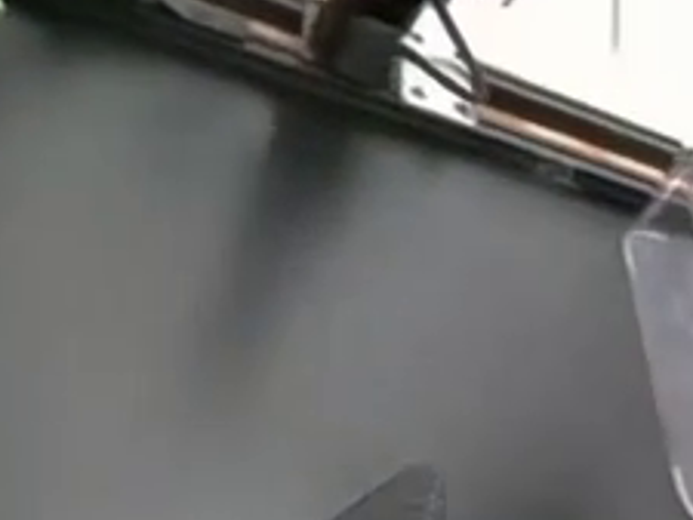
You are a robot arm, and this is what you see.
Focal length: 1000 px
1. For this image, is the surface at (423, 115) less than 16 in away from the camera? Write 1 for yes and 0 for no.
0
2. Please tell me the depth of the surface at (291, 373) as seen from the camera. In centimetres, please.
50.4 cm or so.
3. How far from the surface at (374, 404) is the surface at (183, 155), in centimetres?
Looks like 17.5 cm.
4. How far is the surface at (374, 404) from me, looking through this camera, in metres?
About 0.509 m.
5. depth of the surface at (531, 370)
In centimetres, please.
The depth is 56.3 cm.
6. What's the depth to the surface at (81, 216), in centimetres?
Around 52.2 cm.
